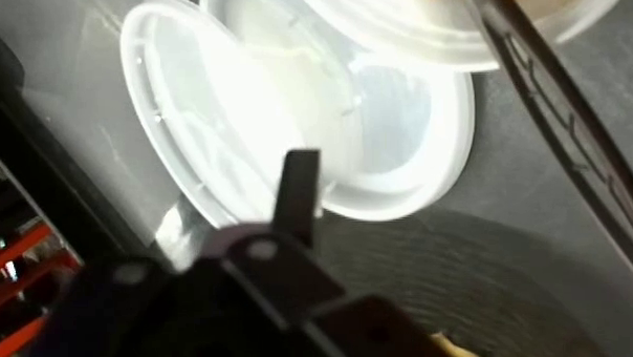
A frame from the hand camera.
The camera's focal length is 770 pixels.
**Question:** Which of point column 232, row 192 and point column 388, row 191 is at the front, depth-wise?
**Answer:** point column 388, row 191

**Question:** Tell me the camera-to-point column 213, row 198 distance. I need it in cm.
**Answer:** 36.4 cm

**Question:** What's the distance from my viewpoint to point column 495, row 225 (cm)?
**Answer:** 26.5 cm

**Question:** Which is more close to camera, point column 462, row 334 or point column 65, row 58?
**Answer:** point column 462, row 334

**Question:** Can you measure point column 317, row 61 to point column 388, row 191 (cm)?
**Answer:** 5.5 cm

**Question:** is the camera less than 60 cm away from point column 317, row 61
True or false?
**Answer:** true

